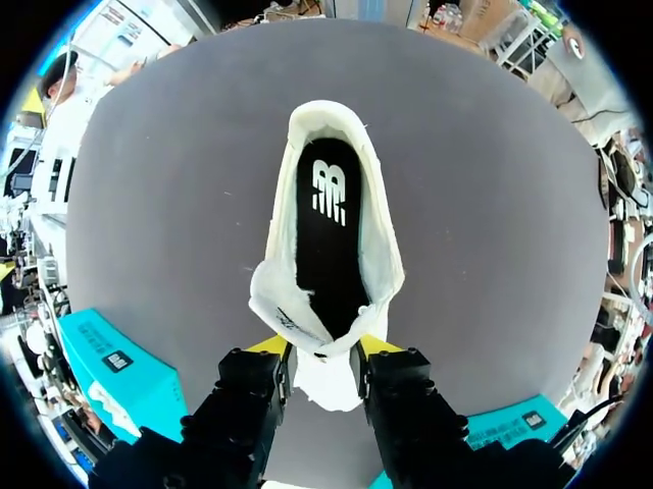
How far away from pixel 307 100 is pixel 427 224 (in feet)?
0.681

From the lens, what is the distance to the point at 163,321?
259 mm

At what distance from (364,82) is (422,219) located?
19.2cm

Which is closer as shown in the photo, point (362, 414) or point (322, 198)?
point (322, 198)

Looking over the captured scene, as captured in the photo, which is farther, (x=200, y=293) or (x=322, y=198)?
(x=200, y=293)

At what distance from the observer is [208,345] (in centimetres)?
25.2

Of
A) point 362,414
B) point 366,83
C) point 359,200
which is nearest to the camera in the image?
point 359,200

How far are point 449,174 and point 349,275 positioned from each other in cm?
16.9

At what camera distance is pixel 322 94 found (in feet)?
0.721

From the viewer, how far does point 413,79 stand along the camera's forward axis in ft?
0.679

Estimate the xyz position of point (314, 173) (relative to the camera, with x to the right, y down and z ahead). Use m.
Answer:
(-0.009, -0.067, 0.184)

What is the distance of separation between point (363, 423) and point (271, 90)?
0.488m

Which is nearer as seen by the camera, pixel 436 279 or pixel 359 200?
pixel 359 200

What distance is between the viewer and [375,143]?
0.219 metres

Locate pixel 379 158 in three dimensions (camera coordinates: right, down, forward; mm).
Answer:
(60, -101, 220)

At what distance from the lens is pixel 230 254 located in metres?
0.240

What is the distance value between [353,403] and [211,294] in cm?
21.2

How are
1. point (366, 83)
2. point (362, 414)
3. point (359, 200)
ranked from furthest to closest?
point (362, 414), point (366, 83), point (359, 200)

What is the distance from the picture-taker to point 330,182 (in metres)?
0.186

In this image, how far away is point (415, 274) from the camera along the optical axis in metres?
0.223

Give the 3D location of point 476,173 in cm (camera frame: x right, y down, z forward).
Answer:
(19.0, -9.5, 20.9)

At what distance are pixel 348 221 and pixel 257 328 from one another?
0.552 ft

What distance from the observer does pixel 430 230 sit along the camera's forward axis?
0.219m
